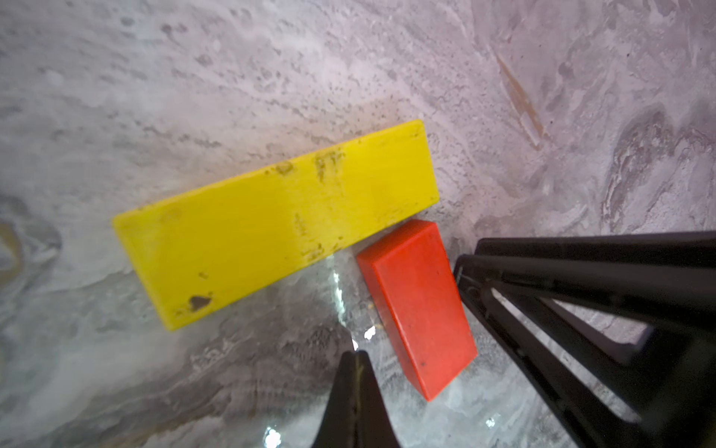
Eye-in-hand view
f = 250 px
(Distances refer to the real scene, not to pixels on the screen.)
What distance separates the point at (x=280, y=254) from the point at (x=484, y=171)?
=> Straight line: 10.2 cm.
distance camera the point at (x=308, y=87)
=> It's roughly 8.3 cm from the lens.
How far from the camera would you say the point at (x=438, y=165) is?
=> Roughly 10.8 cm from the viewpoint.
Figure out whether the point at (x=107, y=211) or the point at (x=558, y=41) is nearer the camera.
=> The point at (x=107, y=211), by the look of it.
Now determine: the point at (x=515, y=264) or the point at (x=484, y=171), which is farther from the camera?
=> I'd go with the point at (x=484, y=171).
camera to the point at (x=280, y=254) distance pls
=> Approximately 6.9 cm.
